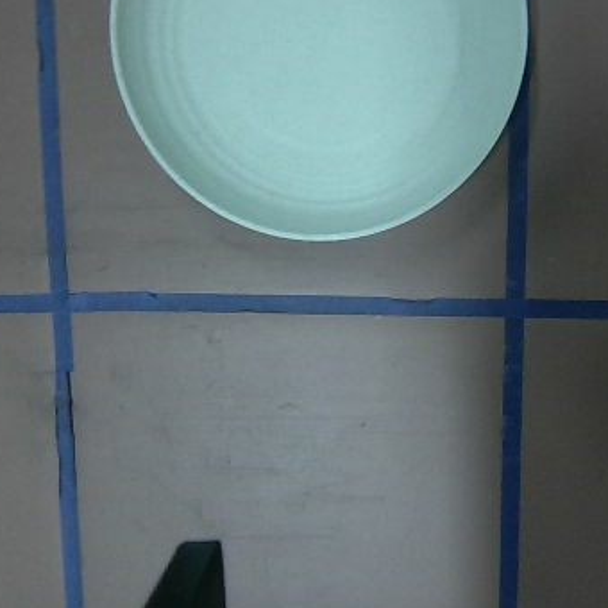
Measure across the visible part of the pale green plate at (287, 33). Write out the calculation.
Physical span ≈ 20.1 cm
Edge pixels: (111, 33), (526, 33)
Span in pixels = 526 - 111 = 415 px
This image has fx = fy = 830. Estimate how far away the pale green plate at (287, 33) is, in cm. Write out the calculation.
Depth = focal length * physical span / span in pixels = 830 * 20.1 / 415 = 40.2 cm
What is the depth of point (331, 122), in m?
0.422
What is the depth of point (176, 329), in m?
0.443
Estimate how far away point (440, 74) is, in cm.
41.6
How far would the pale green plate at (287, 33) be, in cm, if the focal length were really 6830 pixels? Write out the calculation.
Depth = focal length * physical span / span in pixels = 6830 * 20.1 / 415 = 330.8 cm
